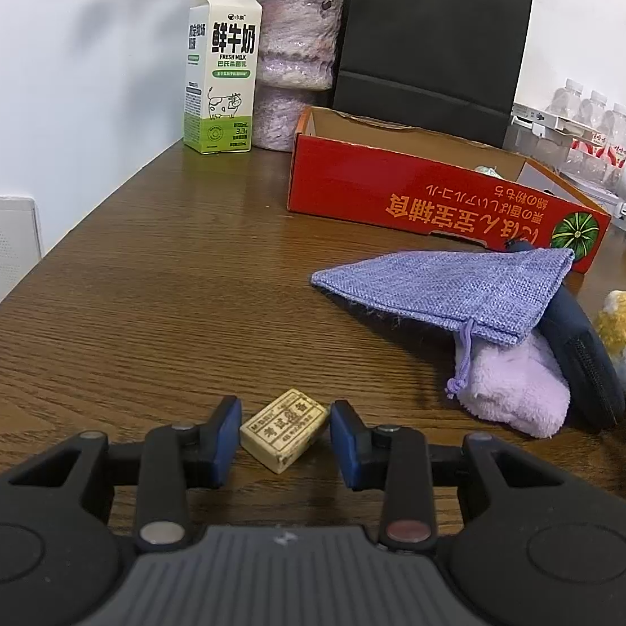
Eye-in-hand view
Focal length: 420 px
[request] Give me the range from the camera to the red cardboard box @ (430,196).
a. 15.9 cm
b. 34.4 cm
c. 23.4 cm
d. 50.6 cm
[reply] b
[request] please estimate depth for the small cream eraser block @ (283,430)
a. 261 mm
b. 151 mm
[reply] b
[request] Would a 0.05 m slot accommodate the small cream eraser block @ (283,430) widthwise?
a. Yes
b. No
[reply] a
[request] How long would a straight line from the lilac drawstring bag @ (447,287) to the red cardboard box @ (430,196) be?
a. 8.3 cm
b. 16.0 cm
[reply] b
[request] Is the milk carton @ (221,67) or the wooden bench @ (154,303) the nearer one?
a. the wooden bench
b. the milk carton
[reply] a
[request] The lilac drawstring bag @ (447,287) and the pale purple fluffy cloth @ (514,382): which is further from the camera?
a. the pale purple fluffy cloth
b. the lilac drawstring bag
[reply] b
